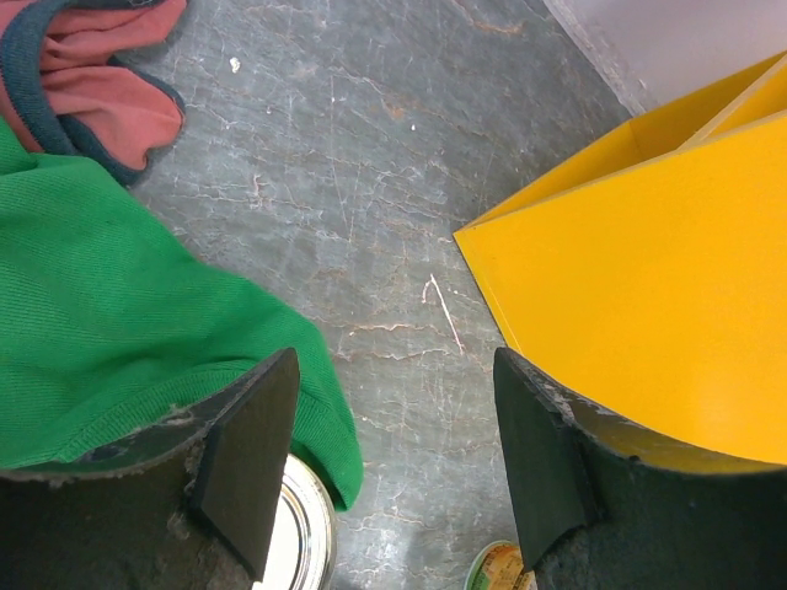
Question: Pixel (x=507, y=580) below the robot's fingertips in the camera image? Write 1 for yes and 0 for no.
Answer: 1

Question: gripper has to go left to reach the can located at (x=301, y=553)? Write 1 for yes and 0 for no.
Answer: 1

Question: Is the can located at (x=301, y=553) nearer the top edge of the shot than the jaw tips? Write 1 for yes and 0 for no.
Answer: 0

